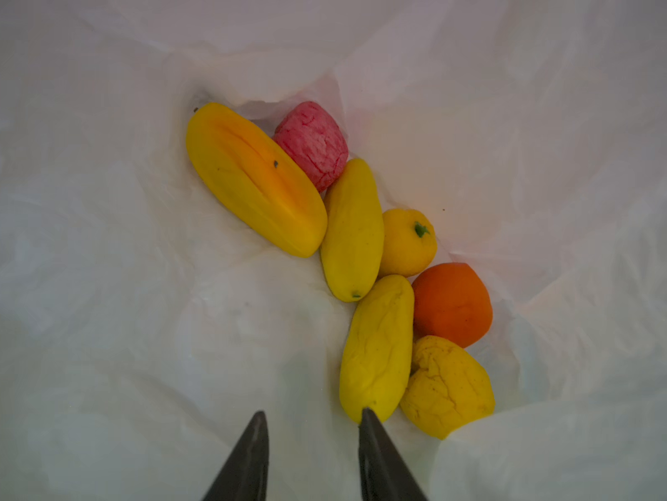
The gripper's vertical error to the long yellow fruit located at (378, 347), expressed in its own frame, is 4.9 centimeters down.
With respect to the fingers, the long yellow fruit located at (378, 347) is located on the right.
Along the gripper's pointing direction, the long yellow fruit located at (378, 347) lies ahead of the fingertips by 8.8 centimeters.
